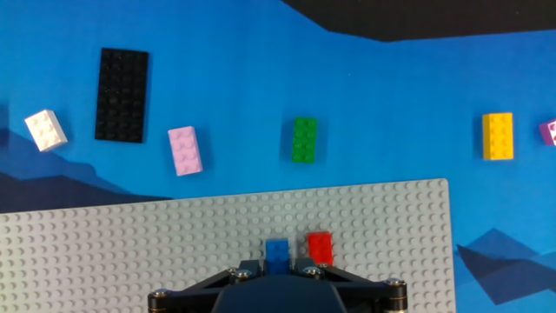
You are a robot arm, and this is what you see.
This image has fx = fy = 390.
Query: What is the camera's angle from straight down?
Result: 1°.
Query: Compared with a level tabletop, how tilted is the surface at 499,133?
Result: 3°.
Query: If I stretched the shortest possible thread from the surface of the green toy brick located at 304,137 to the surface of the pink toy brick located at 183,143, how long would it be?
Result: 62 millimeters.
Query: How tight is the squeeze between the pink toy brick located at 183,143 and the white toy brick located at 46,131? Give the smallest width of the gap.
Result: 70 millimeters.
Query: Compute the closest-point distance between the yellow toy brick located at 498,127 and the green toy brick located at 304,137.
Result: 118 millimeters.
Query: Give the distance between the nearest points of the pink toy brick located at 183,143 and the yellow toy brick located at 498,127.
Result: 197 millimeters.
